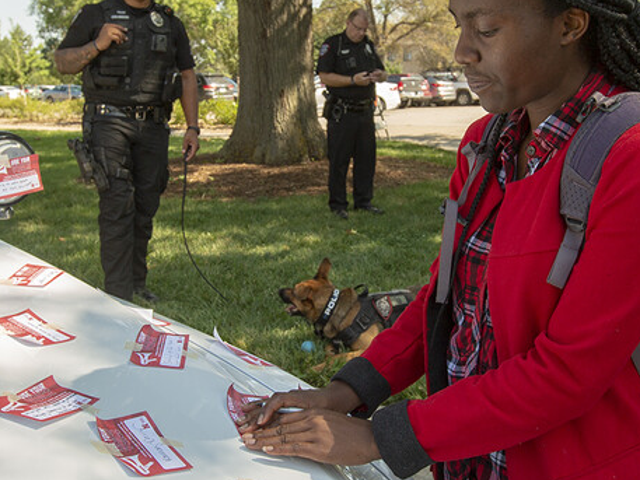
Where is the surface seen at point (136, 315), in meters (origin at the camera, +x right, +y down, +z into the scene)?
(-0.48, 0.20, 2.30)

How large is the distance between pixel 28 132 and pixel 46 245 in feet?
50.4

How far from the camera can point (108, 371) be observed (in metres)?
1.88

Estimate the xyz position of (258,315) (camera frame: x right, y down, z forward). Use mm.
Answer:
(-395, 488, 5619)

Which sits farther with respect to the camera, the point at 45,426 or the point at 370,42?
the point at 370,42

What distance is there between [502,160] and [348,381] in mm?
554

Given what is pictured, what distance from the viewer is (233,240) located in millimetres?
8019

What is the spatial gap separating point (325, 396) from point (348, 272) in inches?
195

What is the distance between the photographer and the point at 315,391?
1873 millimetres

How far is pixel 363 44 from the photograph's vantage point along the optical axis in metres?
9.51

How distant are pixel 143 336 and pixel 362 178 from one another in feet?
24.1

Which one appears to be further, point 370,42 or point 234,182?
point 234,182

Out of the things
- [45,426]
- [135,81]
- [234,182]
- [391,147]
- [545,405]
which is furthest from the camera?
[391,147]

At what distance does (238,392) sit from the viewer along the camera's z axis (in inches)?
75.4

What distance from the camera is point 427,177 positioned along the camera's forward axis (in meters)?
11.9

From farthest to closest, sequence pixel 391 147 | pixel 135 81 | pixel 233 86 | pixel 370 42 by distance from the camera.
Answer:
pixel 233 86, pixel 391 147, pixel 370 42, pixel 135 81

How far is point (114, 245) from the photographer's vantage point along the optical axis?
5804 mm

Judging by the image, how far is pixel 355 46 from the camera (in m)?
9.46

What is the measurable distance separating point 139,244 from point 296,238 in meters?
2.05

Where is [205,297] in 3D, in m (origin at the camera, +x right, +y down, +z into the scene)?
(-0.80, 0.40, 6.12)

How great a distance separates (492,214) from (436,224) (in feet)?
22.7

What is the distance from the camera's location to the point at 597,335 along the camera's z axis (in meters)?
1.27
